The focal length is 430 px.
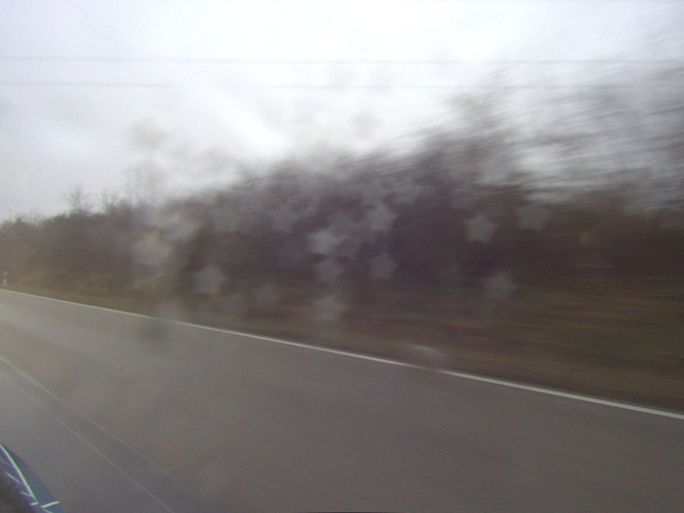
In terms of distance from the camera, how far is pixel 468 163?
1051 centimetres

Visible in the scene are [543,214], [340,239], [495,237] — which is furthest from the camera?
[340,239]

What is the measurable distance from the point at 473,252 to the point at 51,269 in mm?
38203

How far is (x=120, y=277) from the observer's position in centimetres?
2463

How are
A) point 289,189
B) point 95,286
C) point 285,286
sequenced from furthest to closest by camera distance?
point 95,286
point 289,189
point 285,286

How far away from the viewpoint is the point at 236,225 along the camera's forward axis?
65.0ft

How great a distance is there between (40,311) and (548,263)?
1516 centimetres

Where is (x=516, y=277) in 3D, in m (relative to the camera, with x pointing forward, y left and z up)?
(9.26, -3.83, -0.44)

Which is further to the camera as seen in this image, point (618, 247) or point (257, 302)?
point (257, 302)

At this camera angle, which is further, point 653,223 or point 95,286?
point 95,286

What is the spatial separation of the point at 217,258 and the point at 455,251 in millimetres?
11183

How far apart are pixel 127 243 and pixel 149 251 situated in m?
2.18

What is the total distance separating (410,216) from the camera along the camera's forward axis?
11992 mm

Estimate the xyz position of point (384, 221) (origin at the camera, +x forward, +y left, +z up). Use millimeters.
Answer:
(12500, -1265, 1006)

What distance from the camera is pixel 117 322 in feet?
37.0

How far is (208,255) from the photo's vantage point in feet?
61.5

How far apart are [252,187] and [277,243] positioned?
393 cm

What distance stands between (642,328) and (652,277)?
1294 mm

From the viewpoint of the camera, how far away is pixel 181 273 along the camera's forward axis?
2046 centimetres

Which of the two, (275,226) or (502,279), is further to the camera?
(275,226)

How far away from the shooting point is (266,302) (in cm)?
1399

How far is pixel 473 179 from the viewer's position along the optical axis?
10.8 meters

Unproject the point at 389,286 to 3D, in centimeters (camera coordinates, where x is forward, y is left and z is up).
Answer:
(1146, -128, -77)
